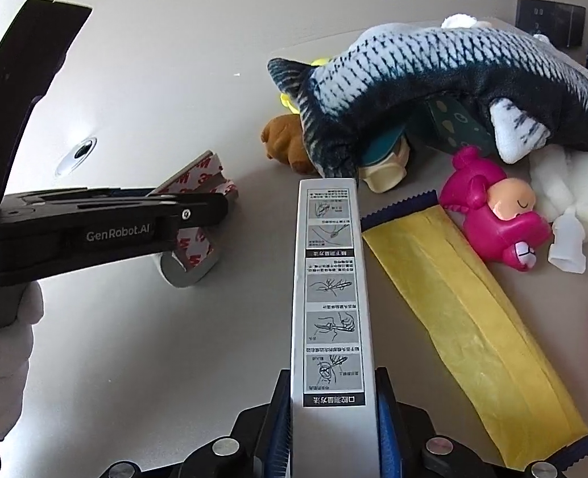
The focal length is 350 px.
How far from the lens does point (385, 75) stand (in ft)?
0.423

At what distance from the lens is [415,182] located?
0.192 metres

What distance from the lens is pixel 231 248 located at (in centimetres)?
19.5

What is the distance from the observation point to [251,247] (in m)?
0.192

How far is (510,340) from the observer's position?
11.2 cm

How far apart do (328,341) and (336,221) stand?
0.174 ft

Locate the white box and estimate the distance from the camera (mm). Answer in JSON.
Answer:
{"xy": [327, 310], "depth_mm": 114}

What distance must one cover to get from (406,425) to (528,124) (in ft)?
0.398

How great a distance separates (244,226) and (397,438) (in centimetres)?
15.3

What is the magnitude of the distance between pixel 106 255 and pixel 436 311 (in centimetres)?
12.9

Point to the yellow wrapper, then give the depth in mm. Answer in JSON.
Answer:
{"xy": [471, 333], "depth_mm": 121}

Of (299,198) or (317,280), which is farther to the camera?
(299,198)

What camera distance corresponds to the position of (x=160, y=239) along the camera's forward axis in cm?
12.6

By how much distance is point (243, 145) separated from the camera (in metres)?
0.256

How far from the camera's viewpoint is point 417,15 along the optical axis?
0.365m

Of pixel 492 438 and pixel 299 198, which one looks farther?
pixel 299 198

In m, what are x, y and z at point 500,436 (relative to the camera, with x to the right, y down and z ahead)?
(0.075, 0.070, 0.095)

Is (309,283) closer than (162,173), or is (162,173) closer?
(309,283)

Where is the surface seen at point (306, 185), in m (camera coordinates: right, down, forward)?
(0.006, -0.024, 0.158)
